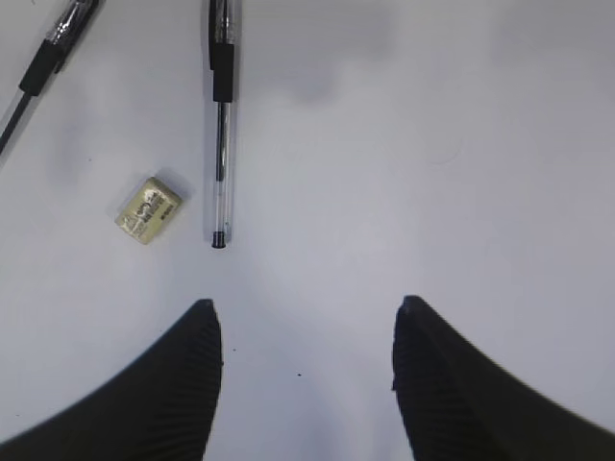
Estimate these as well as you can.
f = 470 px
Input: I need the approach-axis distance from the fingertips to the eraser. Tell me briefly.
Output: 14.2 cm from the fingertips.
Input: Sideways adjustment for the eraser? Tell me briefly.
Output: I'd say 8.4 cm to the left.
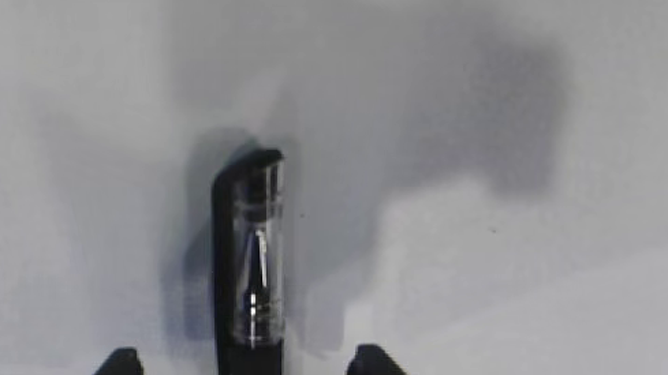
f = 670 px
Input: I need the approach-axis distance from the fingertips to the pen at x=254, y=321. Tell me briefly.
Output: 0.9 cm from the fingertips.
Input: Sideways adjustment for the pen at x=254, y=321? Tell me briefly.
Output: I'd say 0.3 cm to the right.
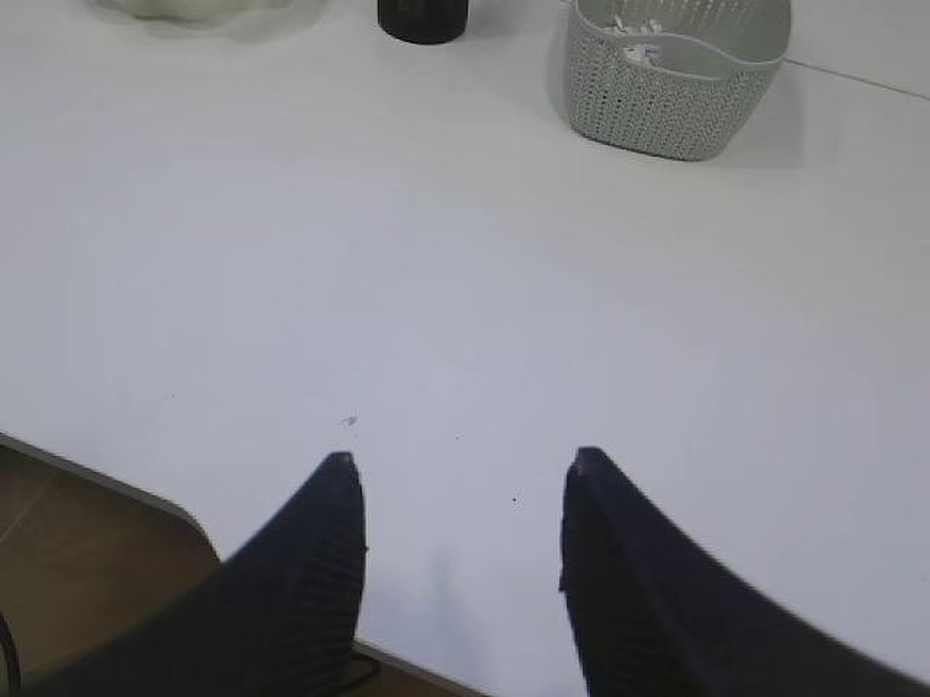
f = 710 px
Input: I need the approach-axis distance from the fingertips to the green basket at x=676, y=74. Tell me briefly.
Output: 39.9 cm from the fingertips.
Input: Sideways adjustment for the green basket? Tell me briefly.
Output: I'd say 15.1 cm to the right.
